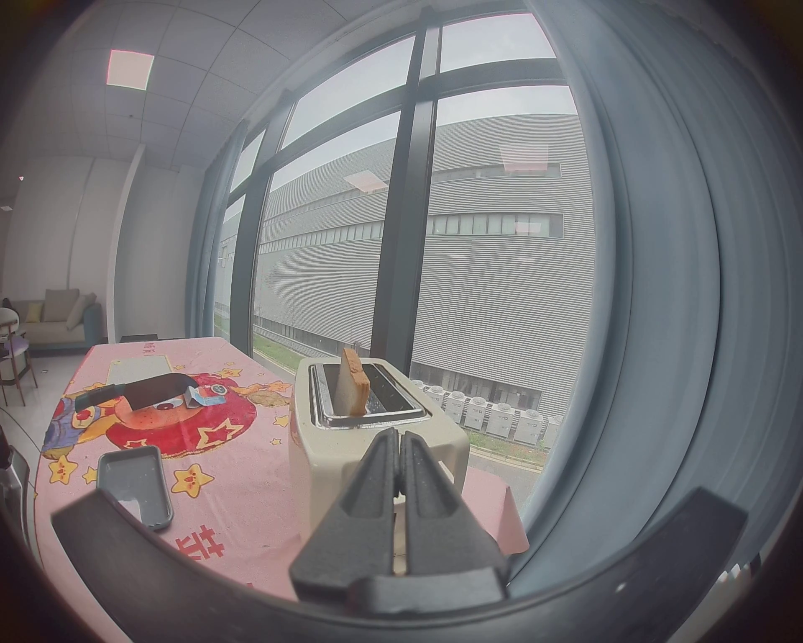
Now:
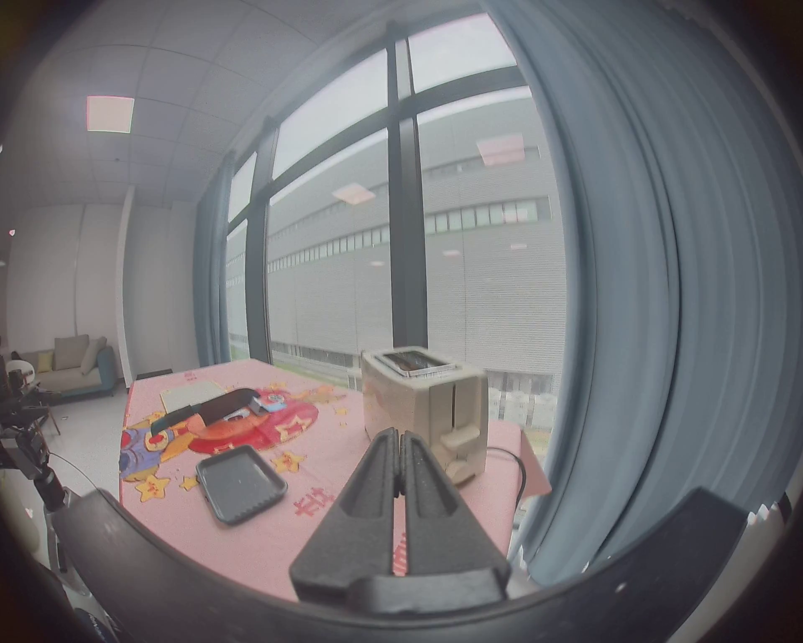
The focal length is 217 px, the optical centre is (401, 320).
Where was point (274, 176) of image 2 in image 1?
[280, 149]
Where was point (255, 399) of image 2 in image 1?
[190, 389]
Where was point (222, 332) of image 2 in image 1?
[207, 304]
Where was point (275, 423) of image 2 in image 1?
[201, 423]
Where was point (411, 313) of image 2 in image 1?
[395, 314]
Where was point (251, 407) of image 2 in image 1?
[185, 397]
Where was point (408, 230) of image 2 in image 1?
[407, 218]
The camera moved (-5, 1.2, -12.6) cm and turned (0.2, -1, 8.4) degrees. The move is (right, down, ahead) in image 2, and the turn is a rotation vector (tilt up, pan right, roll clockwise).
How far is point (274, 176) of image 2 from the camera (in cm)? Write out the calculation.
Same point in image 1: (280, 149)
Lens distortion: too large to triangulate
Depth by eye: about 157.8 cm
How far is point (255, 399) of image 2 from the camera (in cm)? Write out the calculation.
Same point in image 1: (190, 389)
Lens distortion: too large to triangulate
Depth by eye: about 47.1 cm
